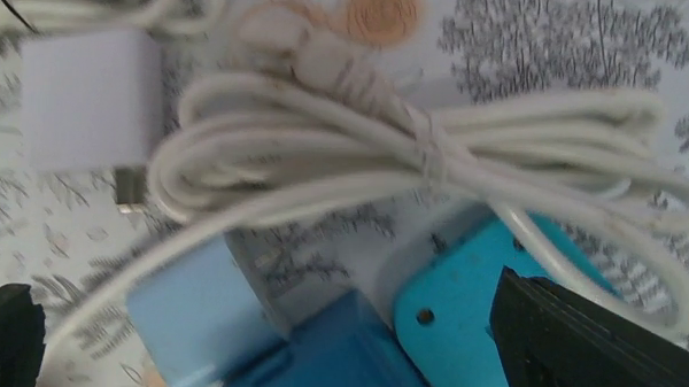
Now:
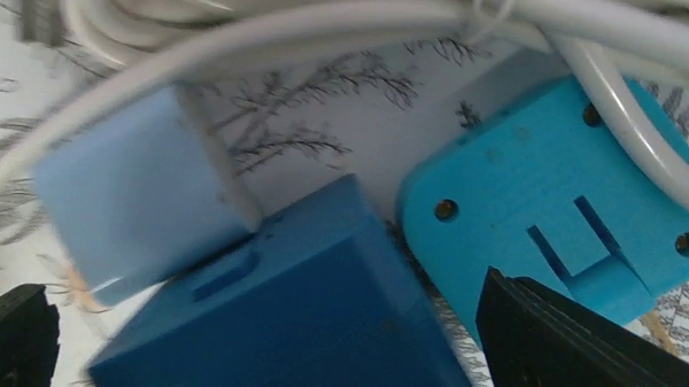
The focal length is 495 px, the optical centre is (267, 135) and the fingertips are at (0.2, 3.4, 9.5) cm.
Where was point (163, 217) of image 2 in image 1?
[222, 331]
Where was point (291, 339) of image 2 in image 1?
out of view
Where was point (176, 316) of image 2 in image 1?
out of view
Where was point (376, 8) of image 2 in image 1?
[360, 180]
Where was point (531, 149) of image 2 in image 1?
[481, 270]
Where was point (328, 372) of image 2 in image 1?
out of view
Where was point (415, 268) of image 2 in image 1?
[408, 362]
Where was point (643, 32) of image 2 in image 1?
[535, 193]
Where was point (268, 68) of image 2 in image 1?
[291, 219]
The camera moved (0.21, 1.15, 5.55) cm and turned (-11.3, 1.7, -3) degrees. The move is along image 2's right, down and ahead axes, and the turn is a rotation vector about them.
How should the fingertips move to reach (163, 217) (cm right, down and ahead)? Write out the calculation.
In image 1: (222, 331)
Lens distortion: small
Corrected for the turn = (222, 331) rotated by (11.3, -1.7, 3) degrees = (203, 223)
Shift in x = 203 - 163 = 40 px
Pixels from centre = 203 - 267 = -64 px
Depth = (focal length × move right - pixels from centre × move ahead) / shift = (495 × 0.21 - (-64) × 5.55) / 40 = (103.95 - (-355.2)) / 40 = 459.15 / 40 = 11.5 cm
Right of the camera = (x - centre x) × depth / focal length = (163 - 267) × 11.5 / 495 = -2.4 cm
Down from the camera = (y - centre y) × depth / focal length = (217 - 135) × 11.5 / 495 = 1.9 cm
From the fingertips = (right, down, depth) - fingertips = (-2.4, 1.9, 11.5) - (0.2, 3.4, 9.5) = (-2.6, -1.5, 2.0) cm
Between the fingers? no
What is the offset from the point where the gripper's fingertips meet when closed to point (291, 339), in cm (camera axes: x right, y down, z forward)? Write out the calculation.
In image 1: out of view, so can't triangulate
Estimated depth ≈ 8.1 cm
Right of the camera = (x - centre x) × depth / focal length = (291 - 267) × 8.1 / 495 = 0.4 cm
Down from the camera = (y - centre y) × depth / focal length = (339 - 135) × 8.1 / 495 = 3.3 cm
From the fingertips = (right, down, depth) - fingertips = (0.4, 3.3, 8.1) - (0.2, 3.4, 9.5) = (0.2, -0.1, -1.4) cm
Between the fingers? yes
